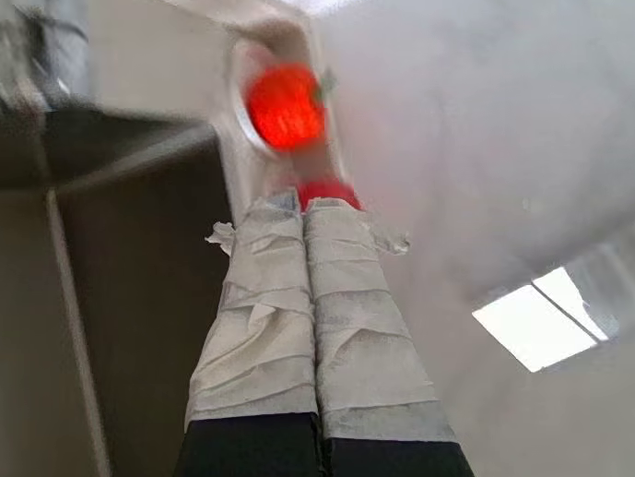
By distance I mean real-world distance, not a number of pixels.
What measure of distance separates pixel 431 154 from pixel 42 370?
420mm

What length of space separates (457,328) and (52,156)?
0.39 metres

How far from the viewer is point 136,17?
0.43 metres

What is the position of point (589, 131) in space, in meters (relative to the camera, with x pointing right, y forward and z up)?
(0.224, 0.529, 0.089)

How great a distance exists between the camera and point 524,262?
0.55 metres

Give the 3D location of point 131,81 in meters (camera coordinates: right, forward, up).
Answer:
(-0.133, 0.417, 0.113)

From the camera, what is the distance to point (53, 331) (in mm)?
558

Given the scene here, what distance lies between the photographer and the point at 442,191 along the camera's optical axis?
0.58 metres

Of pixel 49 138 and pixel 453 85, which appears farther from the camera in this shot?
pixel 453 85

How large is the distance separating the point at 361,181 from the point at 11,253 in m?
0.35

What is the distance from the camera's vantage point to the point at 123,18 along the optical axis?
1.365 feet

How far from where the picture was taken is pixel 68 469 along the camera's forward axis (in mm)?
541

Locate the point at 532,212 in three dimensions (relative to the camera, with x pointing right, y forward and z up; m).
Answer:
(0.185, 0.549, 0.022)

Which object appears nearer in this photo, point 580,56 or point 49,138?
point 49,138

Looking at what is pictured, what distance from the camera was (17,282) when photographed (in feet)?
1.75

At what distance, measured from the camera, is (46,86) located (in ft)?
0.83

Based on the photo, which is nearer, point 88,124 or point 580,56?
point 88,124

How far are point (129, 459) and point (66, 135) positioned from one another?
331 millimetres

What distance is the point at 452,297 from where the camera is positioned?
0.58m

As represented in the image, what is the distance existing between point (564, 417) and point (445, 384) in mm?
102

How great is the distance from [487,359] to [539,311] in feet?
0.21
